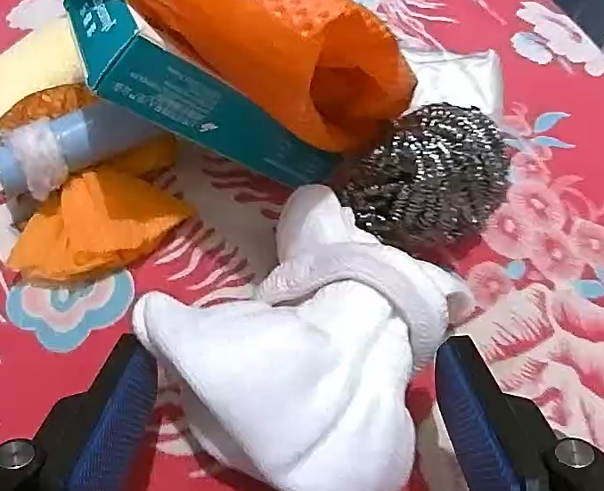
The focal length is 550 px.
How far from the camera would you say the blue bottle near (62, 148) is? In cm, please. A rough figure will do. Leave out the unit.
15
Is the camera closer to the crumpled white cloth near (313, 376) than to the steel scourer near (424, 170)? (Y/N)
Y
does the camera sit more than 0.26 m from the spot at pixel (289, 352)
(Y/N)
N
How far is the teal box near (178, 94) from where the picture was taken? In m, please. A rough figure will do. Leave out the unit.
0.13
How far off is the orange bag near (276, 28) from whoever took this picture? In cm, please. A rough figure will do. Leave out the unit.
10
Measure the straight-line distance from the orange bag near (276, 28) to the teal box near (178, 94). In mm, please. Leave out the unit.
39
